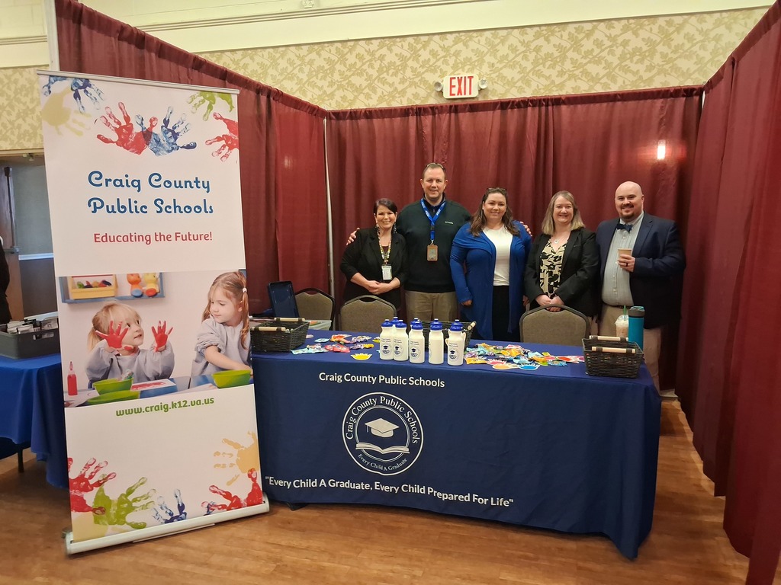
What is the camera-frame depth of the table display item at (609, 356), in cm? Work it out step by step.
Edges: (583, 356), (643, 356)
Actual span across the line of sight ≈ 27.2 cm
Span in the image = 643 − 583 = 60 px
Focal length ≈ 610 px
Distance from the camera = focal length × actual span ÷ span in the image = 610 × 27.2 ÷ 60 = 276.5 cm
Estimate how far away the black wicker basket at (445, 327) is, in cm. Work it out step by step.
Edges: (422, 331), (474, 332)
Actual span across the line of sight ≈ 28.4 cm
Span in the image = √((474 − 422)² + (332 − 331)²) = 52 px
Distance from the camera = focal length × actual span ÷ span in the image = 610 × 28.4 ÷ 52 = 333.2 cm
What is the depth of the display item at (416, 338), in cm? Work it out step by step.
Edges: (416, 318), (416, 363)
Actual span across the line of sight ≈ 22.8 cm
Span in the image = 363 − 318 = 45 px
Distance from the camera = focal length × actual span ÷ span in the image = 610 × 22.8 ÷ 45 = 309.1 cm
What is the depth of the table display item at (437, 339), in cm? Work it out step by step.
Edges: (436, 320), (436, 364)
Actual span across the line of sight ≈ 22.4 cm
Span in the image = 364 − 320 = 44 px
Distance from the camera = focal length × actual span ÷ span in the image = 610 × 22.4 ÷ 44 = 310.5 cm
